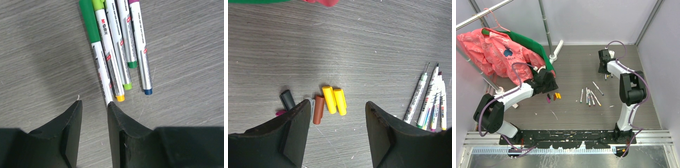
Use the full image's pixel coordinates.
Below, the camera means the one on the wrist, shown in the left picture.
Input: What is the distance between the camera and the tabletop seen at column 2, row 52? (in cm)
Output: The camera is 14.8 centimeters from the tabletop seen at column 2, row 52.
Input: how far away is the spot at column 167, row 15 from the camera in this shot
(in cm)
Output: It's about 17.0 centimeters away.
Input: Tell me the distance between the camera and the spot at column 21, row 89. (in cm)
Output: About 16.0 centimeters.
Input: what is the distance from camera to the spot at column 120, row 60 minus the distance to the spot at column 75, row 122
(in cm)
Output: About 6.5 centimeters.
Input: Judge whether the spot at column 57, row 109 lies more than 30 centimeters away from the camera.
Output: no
Input: Depth reading at the spot at column 108, row 72? (in cm)
Output: 16.8 centimeters from the camera.
